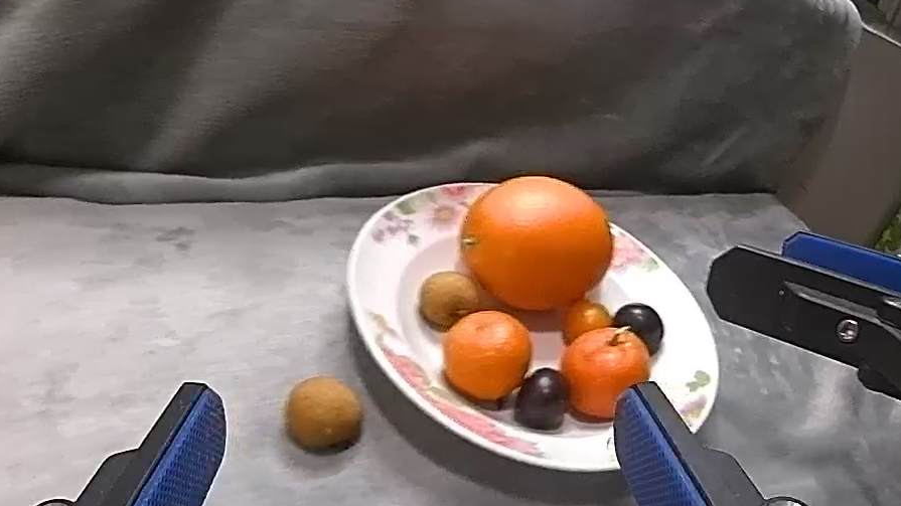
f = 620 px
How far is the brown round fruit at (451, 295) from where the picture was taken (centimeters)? 27.7 centimeters
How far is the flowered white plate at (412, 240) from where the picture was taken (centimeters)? 30.7 centimeters
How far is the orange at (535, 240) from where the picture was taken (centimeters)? 27.3 centimeters
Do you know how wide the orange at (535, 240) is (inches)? 2.8 inches
